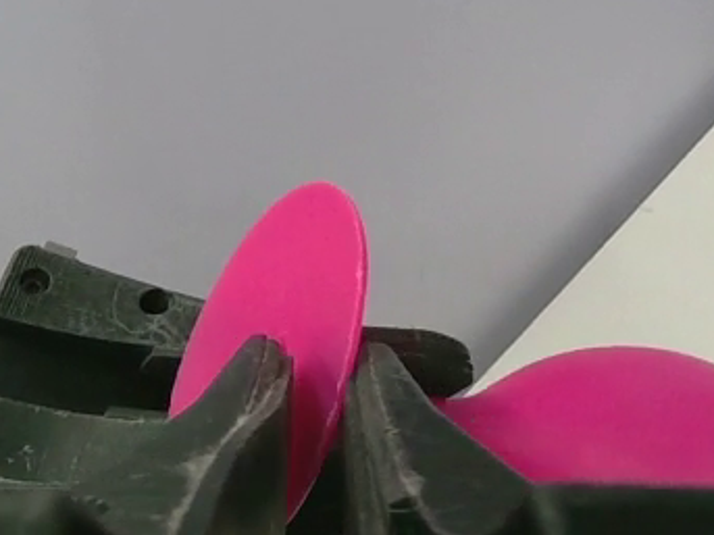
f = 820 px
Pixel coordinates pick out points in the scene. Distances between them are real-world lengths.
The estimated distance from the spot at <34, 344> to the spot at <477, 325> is 26.0 in.
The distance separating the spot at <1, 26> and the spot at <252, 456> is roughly 21.6 in.
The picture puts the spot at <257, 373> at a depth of 4.6 in.
